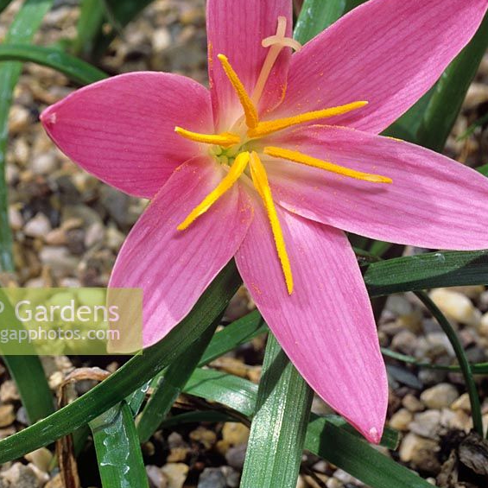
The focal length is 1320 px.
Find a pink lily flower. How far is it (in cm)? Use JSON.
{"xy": [292, 166], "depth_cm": 20.0}
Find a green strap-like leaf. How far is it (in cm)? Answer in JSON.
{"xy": [6, 98], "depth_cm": 26.6}
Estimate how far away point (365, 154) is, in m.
0.20
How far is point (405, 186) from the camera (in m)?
0.20
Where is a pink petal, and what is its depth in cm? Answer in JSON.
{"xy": [402, 203], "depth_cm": 19.4}
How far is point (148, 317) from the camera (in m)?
0.18
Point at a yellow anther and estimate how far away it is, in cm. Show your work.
Location: (271, 217)
Opposite edges: (254, 151), (292, 291)
Size in pixels = sqrt((292 - 254)^2 + (291 - 151)^2) = 145 px
Real size: about 2.1 cm
Distance from the camera = focal length * real size / size in pixels = 1320 * 2.1 / 145 = 19.1 cm
